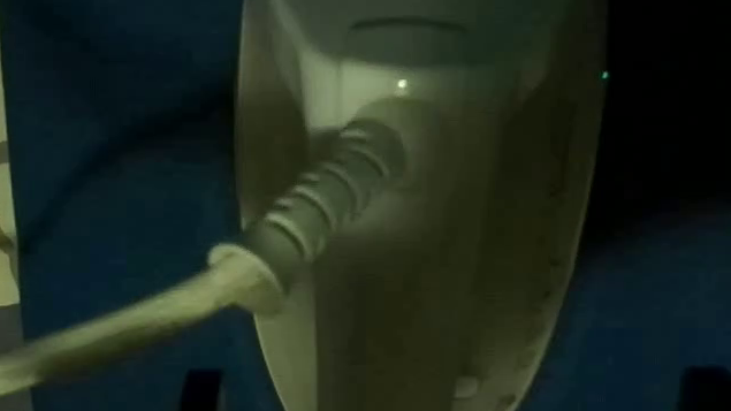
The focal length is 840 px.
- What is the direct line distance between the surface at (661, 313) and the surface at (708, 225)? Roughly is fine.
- 4 cm.
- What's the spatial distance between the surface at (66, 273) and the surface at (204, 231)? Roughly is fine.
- 7 cm.
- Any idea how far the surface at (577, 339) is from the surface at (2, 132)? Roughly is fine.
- 23 cm.
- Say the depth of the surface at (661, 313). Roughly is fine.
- 32 cm.
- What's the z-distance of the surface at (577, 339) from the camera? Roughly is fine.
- 33 cm.
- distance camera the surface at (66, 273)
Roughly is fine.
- 34 cm.
